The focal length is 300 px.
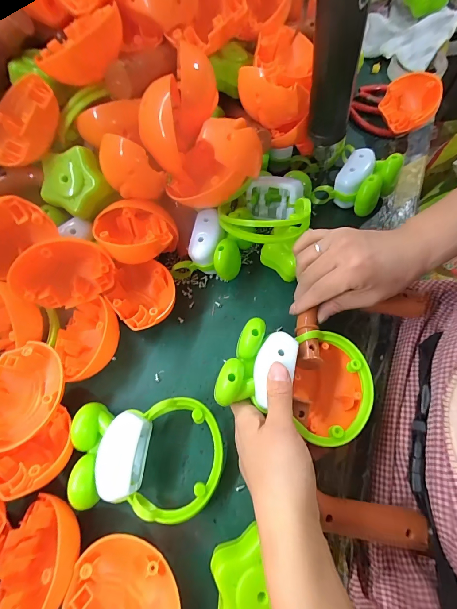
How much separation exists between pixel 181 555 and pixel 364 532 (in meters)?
0.16

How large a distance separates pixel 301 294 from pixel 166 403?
164 millimetres

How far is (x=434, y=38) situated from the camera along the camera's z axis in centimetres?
53.1

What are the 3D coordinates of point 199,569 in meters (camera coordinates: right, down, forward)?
(-0.026, 0.230, 0.264)

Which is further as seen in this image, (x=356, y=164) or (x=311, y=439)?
(x=356, y=164)

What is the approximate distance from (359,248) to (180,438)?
0.795 feet

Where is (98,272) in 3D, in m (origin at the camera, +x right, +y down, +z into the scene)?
(-0.126, -0.031, 0.295)

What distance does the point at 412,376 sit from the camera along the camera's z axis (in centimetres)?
30.7

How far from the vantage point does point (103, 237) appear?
29.9 centimetres

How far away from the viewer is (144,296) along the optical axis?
354 millimetres

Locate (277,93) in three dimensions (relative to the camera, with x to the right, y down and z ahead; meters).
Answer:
(0.047, -0.200, 0.288)

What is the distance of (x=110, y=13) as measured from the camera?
10.04 inches

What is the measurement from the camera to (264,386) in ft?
0.83

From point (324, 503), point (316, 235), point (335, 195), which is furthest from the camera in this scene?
point (335, 195)

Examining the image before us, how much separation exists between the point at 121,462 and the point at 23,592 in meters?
0.12

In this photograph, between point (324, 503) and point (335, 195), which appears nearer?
point (324, 503)

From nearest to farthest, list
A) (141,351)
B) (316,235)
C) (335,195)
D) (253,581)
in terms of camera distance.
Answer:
(253,581), (316,235), (141,351), (335,195)

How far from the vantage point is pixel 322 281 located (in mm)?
273

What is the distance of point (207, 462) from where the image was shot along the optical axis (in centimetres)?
29.0

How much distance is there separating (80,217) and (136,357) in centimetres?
16.0

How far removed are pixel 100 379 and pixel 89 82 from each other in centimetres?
28.4

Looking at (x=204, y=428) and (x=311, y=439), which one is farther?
(x=204, y=428)

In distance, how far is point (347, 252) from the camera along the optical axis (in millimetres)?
258
